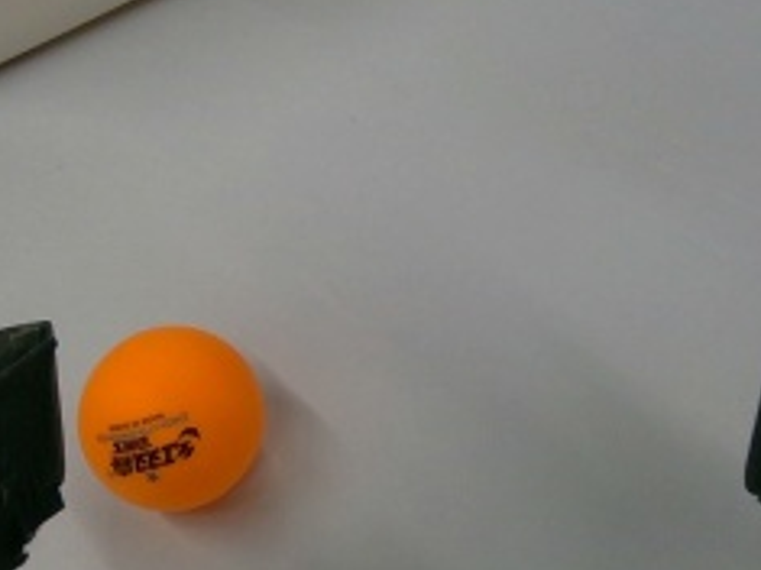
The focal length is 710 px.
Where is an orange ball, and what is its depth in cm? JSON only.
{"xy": [170, 425], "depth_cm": 13.7}
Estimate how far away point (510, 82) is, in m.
0.253
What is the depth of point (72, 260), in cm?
21.6
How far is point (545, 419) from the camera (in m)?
0.165
